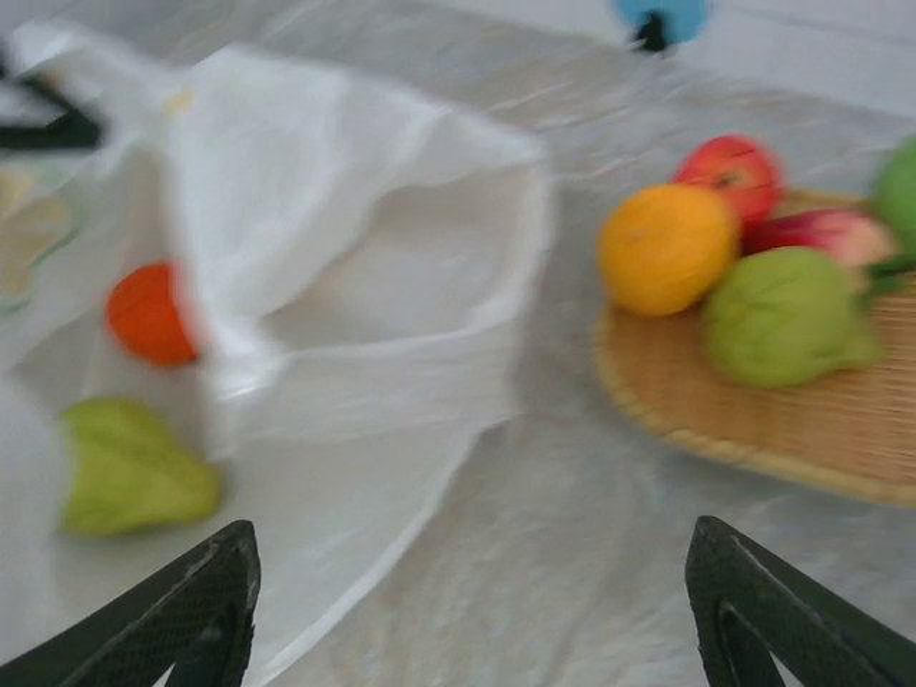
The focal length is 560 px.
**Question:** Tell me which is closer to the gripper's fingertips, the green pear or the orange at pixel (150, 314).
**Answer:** the green pear

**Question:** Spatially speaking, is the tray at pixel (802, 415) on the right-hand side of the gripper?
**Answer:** yep

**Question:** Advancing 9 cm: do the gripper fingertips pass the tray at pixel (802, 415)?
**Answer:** nope

